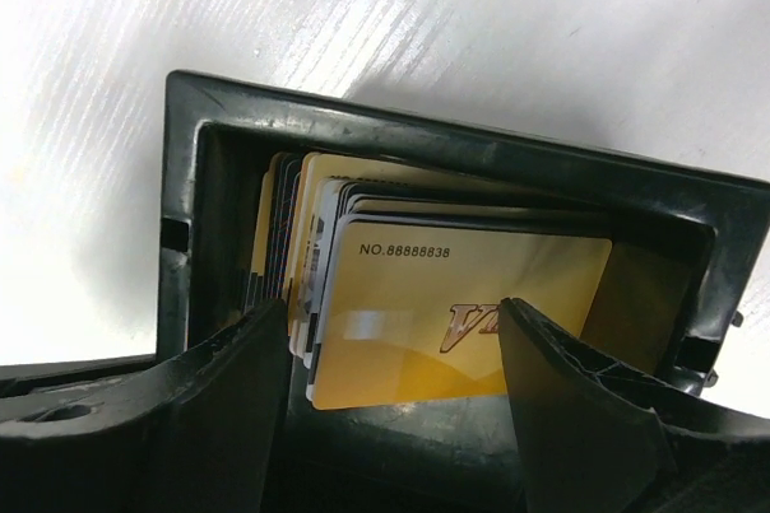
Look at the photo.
Prompt: The gold card located at column 425, row 276, left or right of the fingertips, and how much in cm? Reply in plain English.
Response: To line the gripper up with the gold card located at column 425, row 276, it needs to move 0.9 cm to the right.

